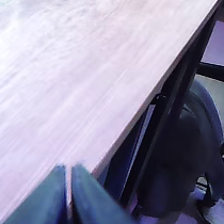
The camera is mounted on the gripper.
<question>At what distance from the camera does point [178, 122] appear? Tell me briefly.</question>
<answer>99.8 cm, roughly.</answer>
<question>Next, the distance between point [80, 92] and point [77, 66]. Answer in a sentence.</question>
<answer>That's roughly 3.1 cm.</answer>
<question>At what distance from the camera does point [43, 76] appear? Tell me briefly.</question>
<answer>Roughly 37.6 cm.</answer>
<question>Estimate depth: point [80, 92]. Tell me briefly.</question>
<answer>37.1 cm, roughly.</answer>
